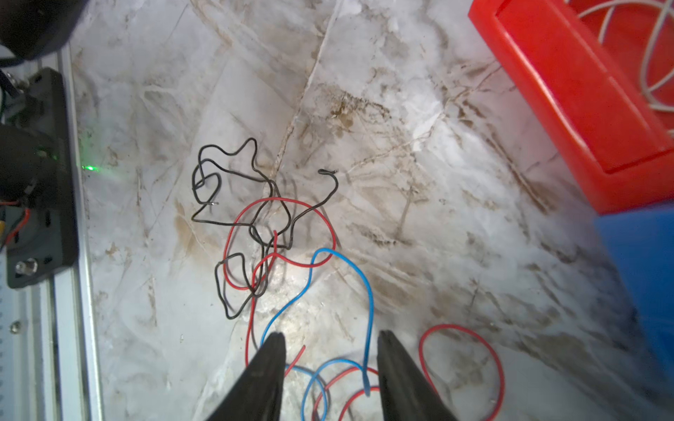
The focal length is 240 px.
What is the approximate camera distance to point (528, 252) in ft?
0.432

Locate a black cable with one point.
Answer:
[234,169]

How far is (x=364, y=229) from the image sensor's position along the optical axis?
0.506 ft

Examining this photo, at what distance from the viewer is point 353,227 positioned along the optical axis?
0.156 m

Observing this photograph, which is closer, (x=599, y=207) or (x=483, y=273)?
(x=599, y=207)

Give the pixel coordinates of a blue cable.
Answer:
[368,286]

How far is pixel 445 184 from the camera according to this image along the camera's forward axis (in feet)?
0.482

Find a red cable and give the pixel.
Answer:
(286, 199)

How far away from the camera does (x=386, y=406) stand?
0.091 m

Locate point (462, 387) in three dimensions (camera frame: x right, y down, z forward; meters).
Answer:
(0.072, 0.092, 0.129)

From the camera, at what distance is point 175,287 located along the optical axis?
181 millimetres

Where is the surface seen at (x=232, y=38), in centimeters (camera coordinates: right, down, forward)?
(-8.6, -13.8, 20.4)

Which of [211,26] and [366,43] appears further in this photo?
[211,26]

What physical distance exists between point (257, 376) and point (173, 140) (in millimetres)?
203

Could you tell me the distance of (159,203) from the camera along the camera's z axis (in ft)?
0.645

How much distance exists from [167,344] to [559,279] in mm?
257

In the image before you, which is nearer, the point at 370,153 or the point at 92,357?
the point at 370,153

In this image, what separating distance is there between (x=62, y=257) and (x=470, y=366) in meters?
0.318

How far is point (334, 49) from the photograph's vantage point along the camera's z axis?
0.587ft

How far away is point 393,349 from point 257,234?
0.120 meters
